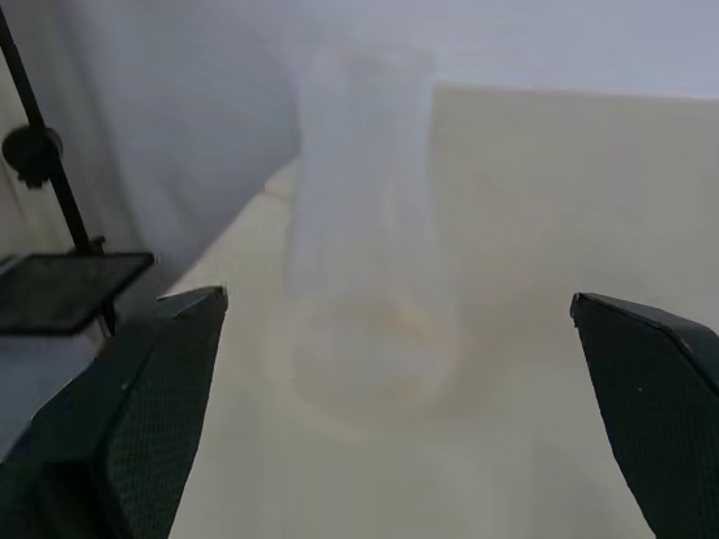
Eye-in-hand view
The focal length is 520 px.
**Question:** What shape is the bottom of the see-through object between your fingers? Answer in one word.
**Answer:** Round

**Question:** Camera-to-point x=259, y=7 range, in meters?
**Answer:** about 0.755 m

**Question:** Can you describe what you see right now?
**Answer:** A blurry, see-through vessel stands on a cream surface between my two dark gripper fingers, with pale fabric behind it and a black stand on the left.

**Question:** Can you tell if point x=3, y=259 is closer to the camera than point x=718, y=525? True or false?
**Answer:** false

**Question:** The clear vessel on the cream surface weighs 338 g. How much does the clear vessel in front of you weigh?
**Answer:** 338 g

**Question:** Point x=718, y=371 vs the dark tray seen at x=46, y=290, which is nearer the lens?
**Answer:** point x=718, y=371

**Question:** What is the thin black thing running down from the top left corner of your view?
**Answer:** a black pole

